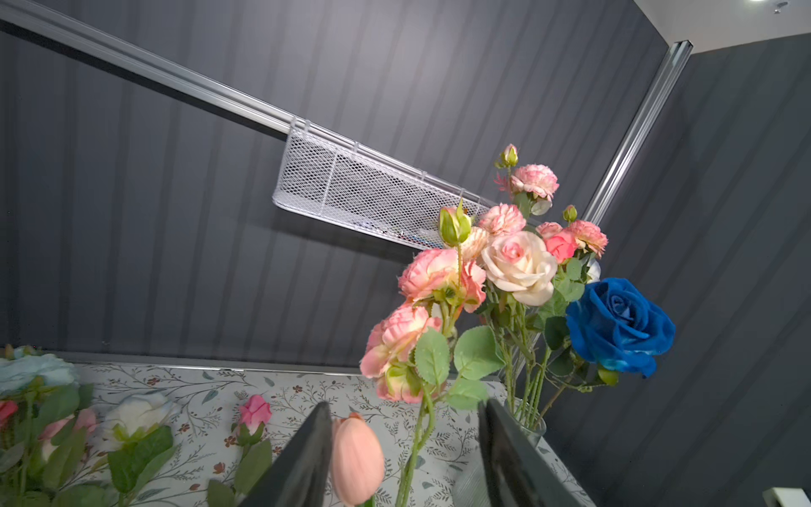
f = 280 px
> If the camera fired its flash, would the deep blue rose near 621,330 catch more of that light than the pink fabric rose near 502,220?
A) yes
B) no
A
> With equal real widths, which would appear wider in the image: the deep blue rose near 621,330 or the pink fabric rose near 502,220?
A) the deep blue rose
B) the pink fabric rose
A
